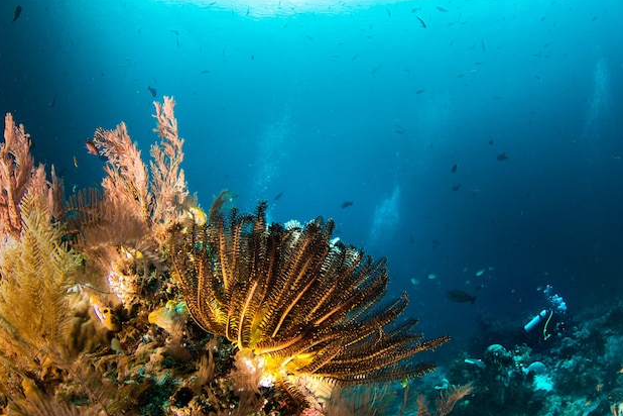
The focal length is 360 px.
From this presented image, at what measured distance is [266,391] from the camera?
7.27 feet

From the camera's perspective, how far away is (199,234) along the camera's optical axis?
136 inches

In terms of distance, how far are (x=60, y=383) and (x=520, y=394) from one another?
12.9 metres

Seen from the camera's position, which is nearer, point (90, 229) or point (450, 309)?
point (90, 229)

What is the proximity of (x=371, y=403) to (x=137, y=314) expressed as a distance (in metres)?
1.92

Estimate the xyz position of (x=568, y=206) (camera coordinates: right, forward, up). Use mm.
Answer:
(40622, 56772, 242)

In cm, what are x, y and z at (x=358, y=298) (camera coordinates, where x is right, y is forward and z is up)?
(29, 223, -56)

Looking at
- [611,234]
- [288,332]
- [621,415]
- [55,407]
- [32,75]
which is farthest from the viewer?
[611,234]

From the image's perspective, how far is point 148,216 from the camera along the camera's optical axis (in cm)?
341

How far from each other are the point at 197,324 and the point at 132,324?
0.59 m

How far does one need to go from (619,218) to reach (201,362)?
211ft

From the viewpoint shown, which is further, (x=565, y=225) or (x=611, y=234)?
(x=565, y=225)

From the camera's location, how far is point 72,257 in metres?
2.11

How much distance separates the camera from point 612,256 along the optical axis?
124ft

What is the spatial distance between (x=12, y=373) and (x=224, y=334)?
1.20 metres

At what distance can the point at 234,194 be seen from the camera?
496 centimetres

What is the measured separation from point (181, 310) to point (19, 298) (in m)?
0.92

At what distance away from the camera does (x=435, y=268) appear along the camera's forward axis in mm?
63866

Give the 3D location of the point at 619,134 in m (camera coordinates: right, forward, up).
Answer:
(55.68, 64.78, 13.22)

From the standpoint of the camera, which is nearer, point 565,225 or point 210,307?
point 210,307

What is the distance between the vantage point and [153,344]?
241 centimetres

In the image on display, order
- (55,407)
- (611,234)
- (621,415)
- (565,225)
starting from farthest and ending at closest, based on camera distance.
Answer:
(565,225), (611,234), (621,415), (55,407)

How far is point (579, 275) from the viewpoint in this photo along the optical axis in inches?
1573
